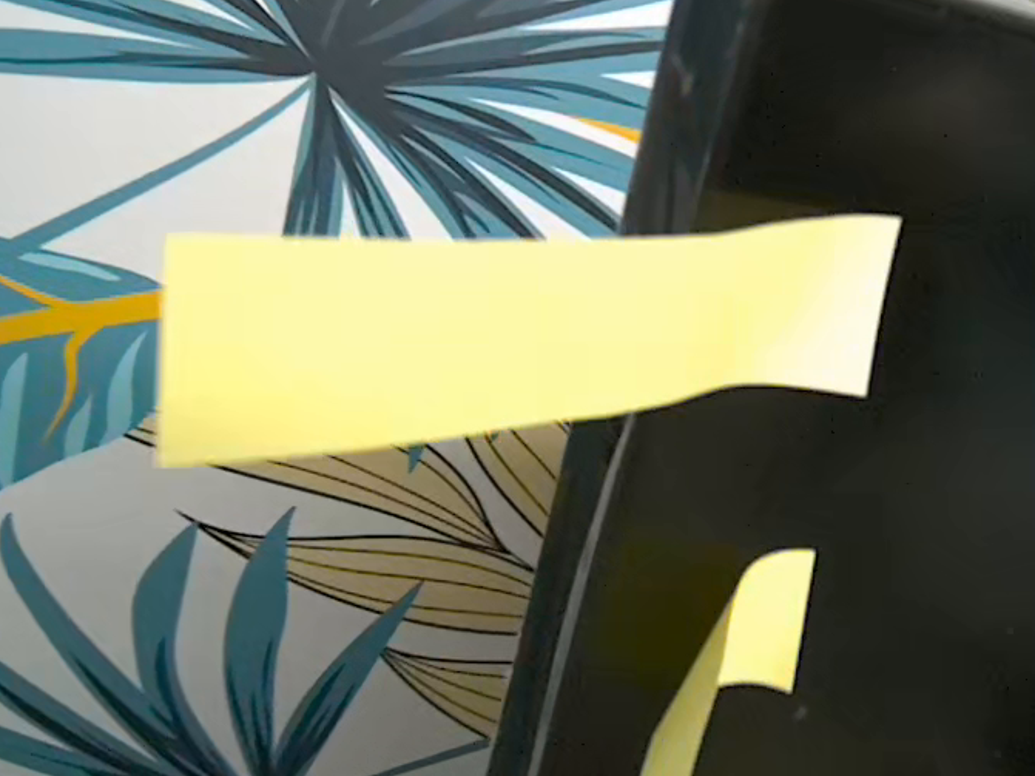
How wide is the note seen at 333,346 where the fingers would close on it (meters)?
Looks like 0.017 m.
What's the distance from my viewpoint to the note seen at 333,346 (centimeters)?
8.1 cm or so.
